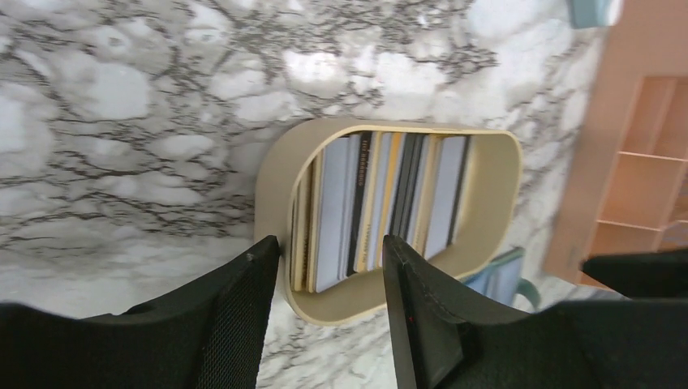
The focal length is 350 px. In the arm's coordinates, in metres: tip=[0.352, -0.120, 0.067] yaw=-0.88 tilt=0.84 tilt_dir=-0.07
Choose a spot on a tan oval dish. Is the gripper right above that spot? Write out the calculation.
Tan oval dish: at (352, 299)
Spot straight below the gripper: (288, 219)
Gap right in the picture ≈ 0.030 m
Gap up in the picture ≈ -0.050 m
Picture right, in the arm's axes = (cos(yaw), sin(yaw)) = (cos(-0.88), sin(-0.88)) = (0.637, -0.771)
Picture up, in the arm's axes = (-sin(yaw), cos(yaw)) = (0.771, 0.637)
Move = gap right × picture right + gap up × picture up = 0.030 × (0.637, -0.771) + (-0.050) × (0.771, 0.637) = (-0.019, -0.055) m
New position = tip + move = (0.352, -0.120) + (-0.019, -0.055) = (0.333, -0.175) m
Distance to move = √((-0.019)² + (-0.055)²) = 0.058 m
Lined up (within 0.02 m)? 0.058 ≥ 0.02, so no
